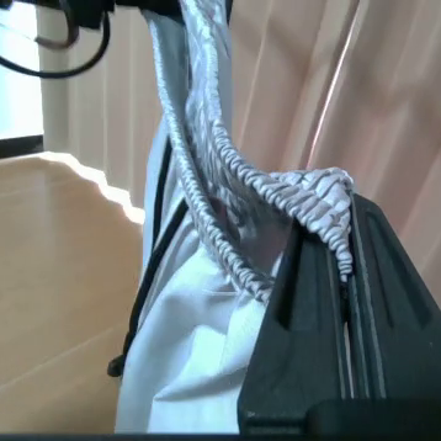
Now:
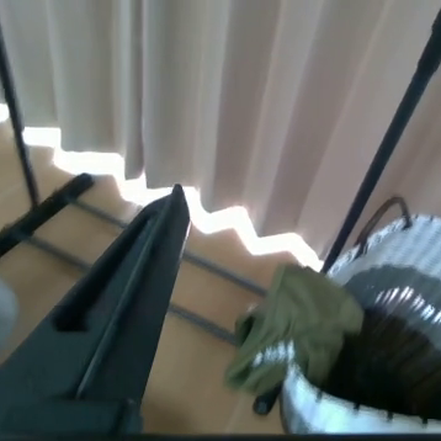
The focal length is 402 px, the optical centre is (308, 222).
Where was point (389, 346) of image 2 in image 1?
out of view
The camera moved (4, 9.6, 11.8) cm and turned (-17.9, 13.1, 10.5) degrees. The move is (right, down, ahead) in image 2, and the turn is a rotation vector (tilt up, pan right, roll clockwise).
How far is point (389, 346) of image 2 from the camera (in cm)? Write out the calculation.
Same point in image 1: out of view, so can't triangulate
Depth ≈ 89.8 cm
